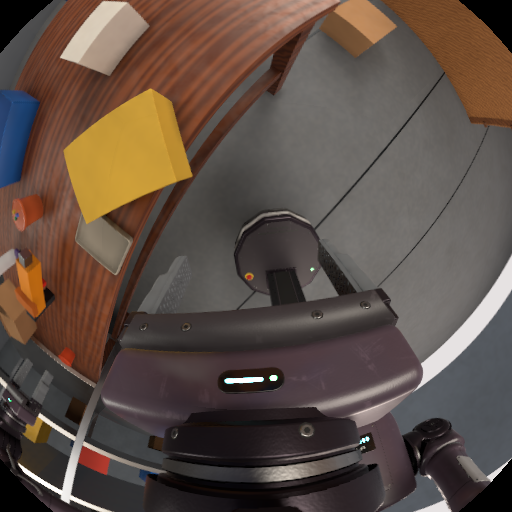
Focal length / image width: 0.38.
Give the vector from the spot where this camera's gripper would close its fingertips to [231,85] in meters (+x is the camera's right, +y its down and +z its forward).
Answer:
(-0.047, -0.344, 0.125)

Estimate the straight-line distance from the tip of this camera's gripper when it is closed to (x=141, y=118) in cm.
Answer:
30.1

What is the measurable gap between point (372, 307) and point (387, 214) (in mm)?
1553

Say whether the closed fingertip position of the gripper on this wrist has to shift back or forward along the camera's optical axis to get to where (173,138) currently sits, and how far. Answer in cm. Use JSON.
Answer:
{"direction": "forward", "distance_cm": 12.8}

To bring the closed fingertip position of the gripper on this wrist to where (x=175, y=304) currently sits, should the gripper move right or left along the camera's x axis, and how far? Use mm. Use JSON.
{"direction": "left", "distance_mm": 53}

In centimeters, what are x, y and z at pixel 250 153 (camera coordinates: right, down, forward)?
(-3.2, -60.5, 105.3)

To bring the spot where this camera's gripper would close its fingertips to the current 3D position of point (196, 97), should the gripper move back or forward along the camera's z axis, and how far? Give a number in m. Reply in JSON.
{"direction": "forward", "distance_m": 0.131}

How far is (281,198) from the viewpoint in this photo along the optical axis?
1.19 metres

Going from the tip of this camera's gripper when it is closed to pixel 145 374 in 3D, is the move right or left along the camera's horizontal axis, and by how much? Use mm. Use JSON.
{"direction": "left", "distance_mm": 34}

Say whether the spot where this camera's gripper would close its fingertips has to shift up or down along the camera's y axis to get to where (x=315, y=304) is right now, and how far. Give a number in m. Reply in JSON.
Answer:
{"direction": "down", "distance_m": 0.018}

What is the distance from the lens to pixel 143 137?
246 millimetres

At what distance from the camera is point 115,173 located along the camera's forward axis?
268mm

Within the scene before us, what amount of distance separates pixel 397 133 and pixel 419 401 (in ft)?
25.20

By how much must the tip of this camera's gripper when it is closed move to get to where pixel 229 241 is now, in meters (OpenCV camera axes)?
(-0.176, -0.099, 1.150)

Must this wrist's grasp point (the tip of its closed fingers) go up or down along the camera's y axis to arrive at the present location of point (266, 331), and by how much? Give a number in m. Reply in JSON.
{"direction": "down", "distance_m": 0.025}

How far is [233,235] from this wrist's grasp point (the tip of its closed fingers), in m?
1.15

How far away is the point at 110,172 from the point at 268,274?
3.072ft

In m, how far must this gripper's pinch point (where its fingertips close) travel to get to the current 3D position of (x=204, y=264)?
1.28

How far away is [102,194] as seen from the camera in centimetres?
28.2

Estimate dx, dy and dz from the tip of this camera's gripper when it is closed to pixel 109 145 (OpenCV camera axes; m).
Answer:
(-0.258, -0.198, 0.078)
